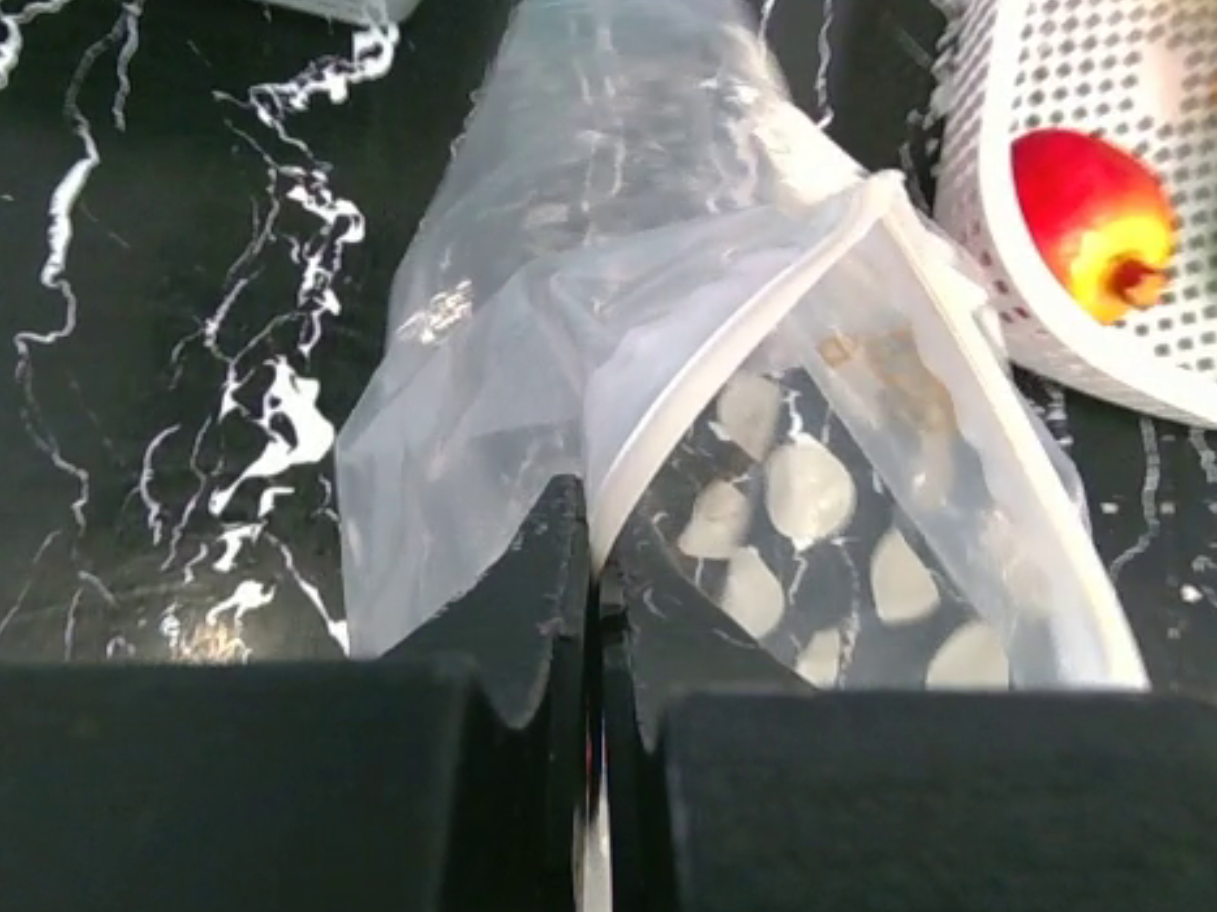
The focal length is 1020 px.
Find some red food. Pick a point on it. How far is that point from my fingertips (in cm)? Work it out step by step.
Where the fingertips would meet: pixel (603, 509), depth ≈ 14.9 cm
Red food: pixel (1095, 209), depth ≈ 34.9 cm
Forward = object depth − fingertip depth = 34.9 − 14.9 = 20.0 cm
Right of the fingertips ≈ 16.8 cm
Down from the fingertips ≈ -7.7 cm
Total distance = √(forward² + right² + down²) = √(20.0² + 16.8² + (-7.7)²) = 27.2 cm
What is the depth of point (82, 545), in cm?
34.0
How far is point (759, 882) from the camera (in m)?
0.031
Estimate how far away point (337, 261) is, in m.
0.375
